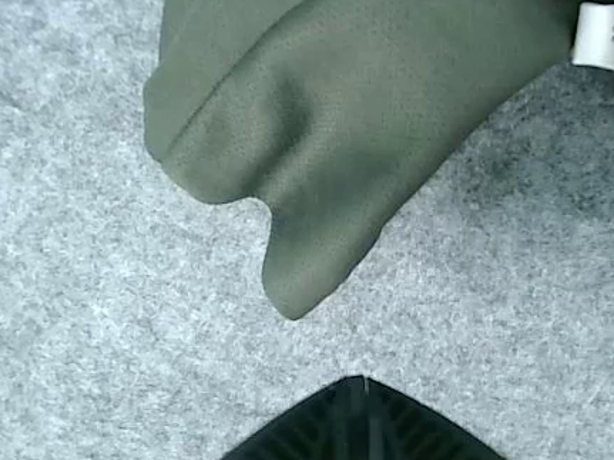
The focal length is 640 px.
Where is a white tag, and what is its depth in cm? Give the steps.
Pixel: (600, 34)
Opposite edges: (594, 67), (603, 5)
Apparent size = √((603 - 594)² + (67 - 5)²) = 63 px
Physical size ≈ 1.3 cm
Depth = focal length · physical size / apparent size = 640 · 1.3 / 63 = 13.2 cm
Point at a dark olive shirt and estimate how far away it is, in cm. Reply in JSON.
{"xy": [378, 114], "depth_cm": 13.1}
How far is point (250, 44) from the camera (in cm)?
13.2
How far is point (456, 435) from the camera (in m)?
0.11
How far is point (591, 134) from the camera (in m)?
0.17
